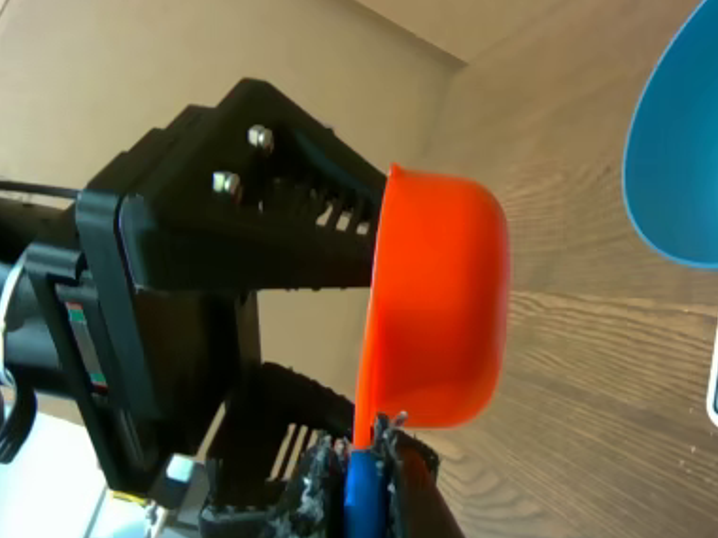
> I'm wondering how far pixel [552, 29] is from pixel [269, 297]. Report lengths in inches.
22.8 in
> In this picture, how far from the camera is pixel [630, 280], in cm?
44.1 cm
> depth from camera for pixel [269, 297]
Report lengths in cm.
100.8 cm
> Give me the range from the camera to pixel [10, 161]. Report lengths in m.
0.905 m
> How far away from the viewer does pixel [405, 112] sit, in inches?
39.8 in
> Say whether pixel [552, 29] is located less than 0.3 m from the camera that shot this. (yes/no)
No
